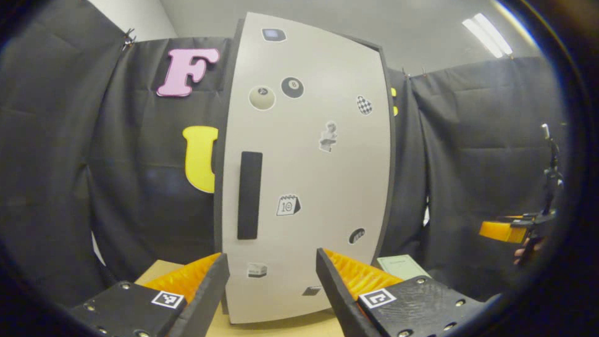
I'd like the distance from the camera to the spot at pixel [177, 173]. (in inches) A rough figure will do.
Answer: approximately 32 inches
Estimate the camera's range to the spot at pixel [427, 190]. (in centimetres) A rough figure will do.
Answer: approximately 104 centimetres
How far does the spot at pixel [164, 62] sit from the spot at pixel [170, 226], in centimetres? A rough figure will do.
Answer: approximately 100 centimetres
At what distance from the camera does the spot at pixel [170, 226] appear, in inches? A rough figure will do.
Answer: approximately 32 inches
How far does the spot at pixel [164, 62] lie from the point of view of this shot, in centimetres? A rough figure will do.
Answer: approximately 72 centimetres
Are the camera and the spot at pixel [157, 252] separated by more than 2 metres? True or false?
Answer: false
